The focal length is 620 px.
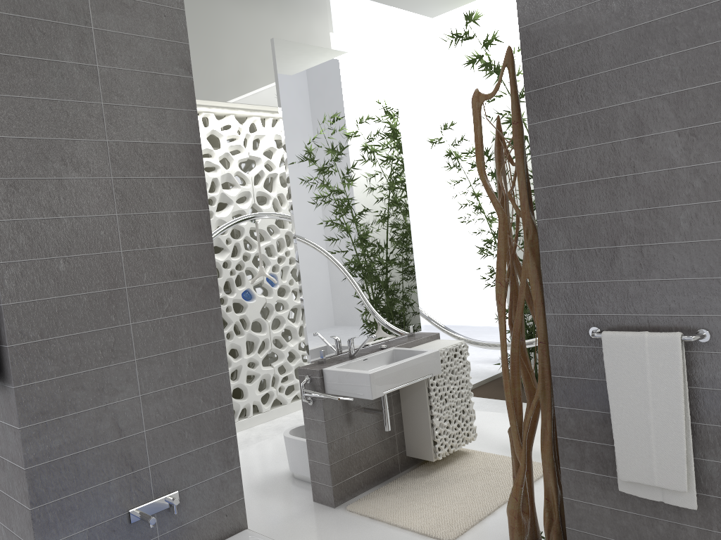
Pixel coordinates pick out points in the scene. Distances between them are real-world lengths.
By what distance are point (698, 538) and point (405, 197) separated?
9.37 ft

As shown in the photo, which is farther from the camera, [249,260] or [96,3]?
[249,260]

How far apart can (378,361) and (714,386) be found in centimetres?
213

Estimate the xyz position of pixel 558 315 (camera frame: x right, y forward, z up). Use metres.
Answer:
(0.83, 2.61, -0.19)

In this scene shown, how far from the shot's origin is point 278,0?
6162 millimetres

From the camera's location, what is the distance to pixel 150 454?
231 cm

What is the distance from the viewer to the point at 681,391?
2225mm

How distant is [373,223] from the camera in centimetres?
429

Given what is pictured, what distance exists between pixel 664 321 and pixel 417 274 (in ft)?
31.0

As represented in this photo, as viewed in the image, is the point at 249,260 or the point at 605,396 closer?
the point at 605,396

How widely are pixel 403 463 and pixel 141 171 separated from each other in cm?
276

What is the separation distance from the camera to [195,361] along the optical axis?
8.07 feet

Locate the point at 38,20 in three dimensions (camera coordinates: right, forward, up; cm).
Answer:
(-108, 209, 84)

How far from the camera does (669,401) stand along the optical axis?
2.26 meters

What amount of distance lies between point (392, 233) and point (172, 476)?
2497 mm

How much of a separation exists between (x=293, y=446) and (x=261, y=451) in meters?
0.84

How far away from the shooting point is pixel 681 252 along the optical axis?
7.40 feet

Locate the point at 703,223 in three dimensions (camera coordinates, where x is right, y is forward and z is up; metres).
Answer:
(1.21, 2.19, 0.16)

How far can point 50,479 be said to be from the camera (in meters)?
2.06

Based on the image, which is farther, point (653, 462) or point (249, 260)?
point (249, 260)

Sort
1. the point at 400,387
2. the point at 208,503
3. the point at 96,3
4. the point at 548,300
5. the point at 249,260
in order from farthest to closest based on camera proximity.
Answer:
the point at 249,260, the point at 400,387, the point at 548,300, the point at 208,503, the point at 96,3

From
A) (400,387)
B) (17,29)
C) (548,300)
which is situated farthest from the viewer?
(400,387)

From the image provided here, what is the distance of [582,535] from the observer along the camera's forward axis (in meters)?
2.65
